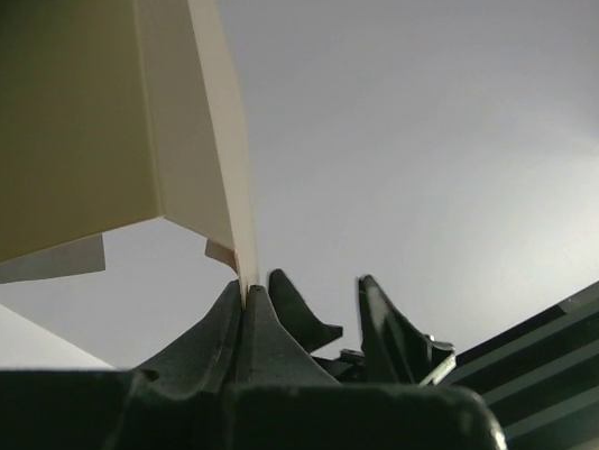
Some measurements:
**Question:** Can you tell how far the surface at <417, 73> is from the camera? Report lengths in cm.
**Answer:** 63

**Question:** Determine whether the surface at <405, 205> is positioned at a distance of less than 31 centimeters from the camera.
**Answer:** nope

**Question:** Distance of the surface at <310, 8> relative to the surface at <417, 73>? Report lengths in cm.
**Answer:** 18

**Question:** distance camera the surface at <381, 30>
Report lengths in cm.
**Answer:** 59

**Question:** Compared with the surface at <387, 199>, is the surface at <310, 8> farther from the camera?
**Answer:** nope

